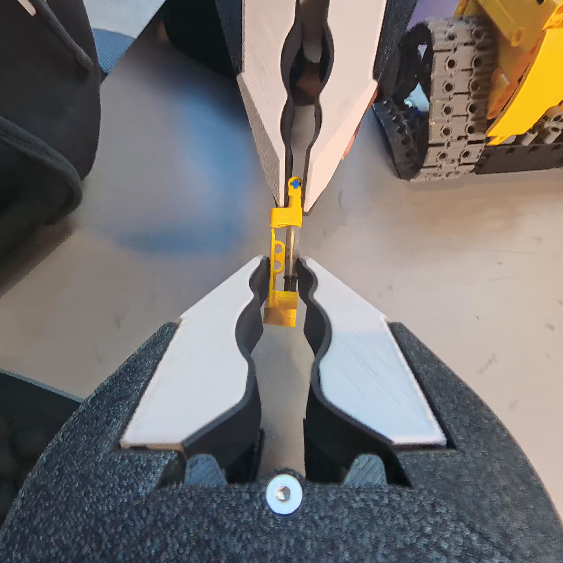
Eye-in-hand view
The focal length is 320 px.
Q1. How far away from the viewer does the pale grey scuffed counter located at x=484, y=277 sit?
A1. 20.0cm

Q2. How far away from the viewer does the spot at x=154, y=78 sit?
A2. 28.2cm

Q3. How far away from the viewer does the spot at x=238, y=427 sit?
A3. 6.9cm

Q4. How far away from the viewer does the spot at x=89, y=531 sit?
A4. 4.7cm

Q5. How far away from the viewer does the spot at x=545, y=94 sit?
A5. 16.7cm

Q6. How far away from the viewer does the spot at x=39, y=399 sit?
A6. 14.9cm

